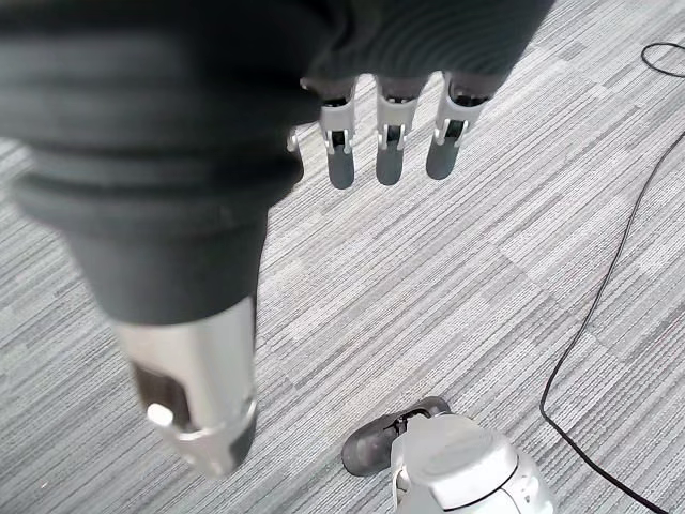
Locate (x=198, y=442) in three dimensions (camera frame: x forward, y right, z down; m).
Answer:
(0.097, -0.036, 0.048)

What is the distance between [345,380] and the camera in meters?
0.56

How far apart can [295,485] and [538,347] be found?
0.45 meters

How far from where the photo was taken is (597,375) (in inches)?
21.38

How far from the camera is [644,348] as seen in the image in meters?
0.55

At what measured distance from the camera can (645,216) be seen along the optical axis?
62.6cm

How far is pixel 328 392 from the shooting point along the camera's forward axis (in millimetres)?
561

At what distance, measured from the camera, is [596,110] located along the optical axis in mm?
717

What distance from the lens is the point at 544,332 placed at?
56.9 centimetres

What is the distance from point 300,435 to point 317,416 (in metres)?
0.04

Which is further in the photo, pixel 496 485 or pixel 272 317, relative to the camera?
pixel 272 317

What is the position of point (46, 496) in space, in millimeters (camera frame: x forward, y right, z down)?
(532, -446, 356)

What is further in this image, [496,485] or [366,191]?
[366,191]

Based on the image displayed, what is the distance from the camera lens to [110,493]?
1.726ft

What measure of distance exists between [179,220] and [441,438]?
32.9cm

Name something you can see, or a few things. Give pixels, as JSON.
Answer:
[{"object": "carpet", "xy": [513, 269]}]

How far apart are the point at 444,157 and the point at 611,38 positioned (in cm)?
101.0

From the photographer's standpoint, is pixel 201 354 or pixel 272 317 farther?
pixel 272 317
